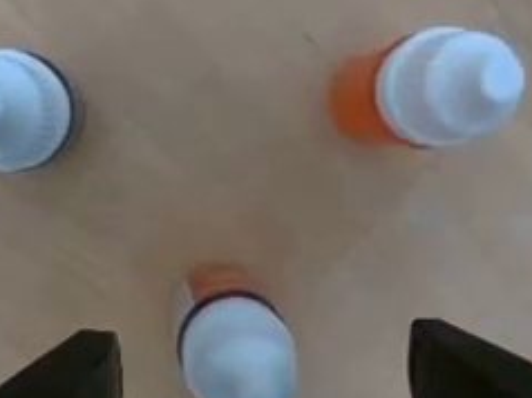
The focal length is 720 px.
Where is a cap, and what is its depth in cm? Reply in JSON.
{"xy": [3, 97], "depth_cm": 9.2}
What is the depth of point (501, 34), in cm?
13.4
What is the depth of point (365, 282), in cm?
13.6
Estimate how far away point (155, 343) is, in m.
0.14
